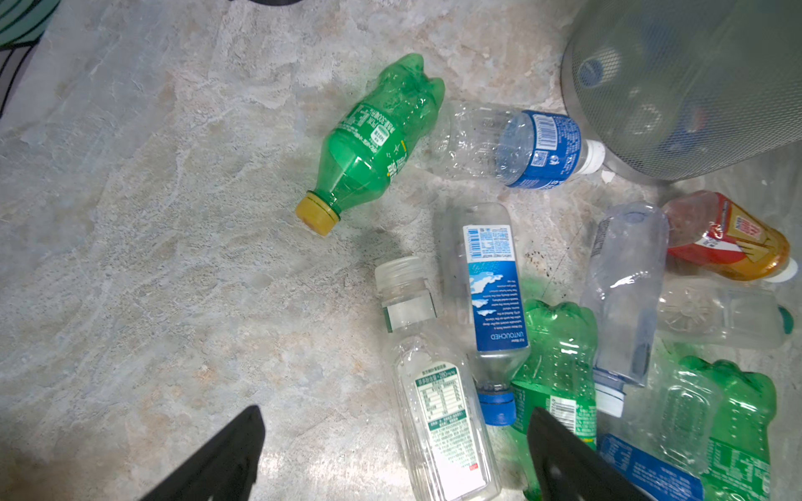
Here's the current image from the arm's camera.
- Should the gripper move to the right or to the left in order to pull away from the blue-labelled bottle located at [477, 251]?
= left
- Direction in the image for moving the blue-labelled bottle located at [477, 251] to the green-and-white label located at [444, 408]? Answer up or down.
= down
- the move from the green plastic bottle located at [552, 381] to the blue-labelled bottle located at [477, 251] in camera left/right, up/down, forward/back? Use centimeters. Round it.
= left by 5; up by 9; forward by 1
- are my fingertips right of the green-and-white label? Write 1 for yes and 0 for no.
= 0
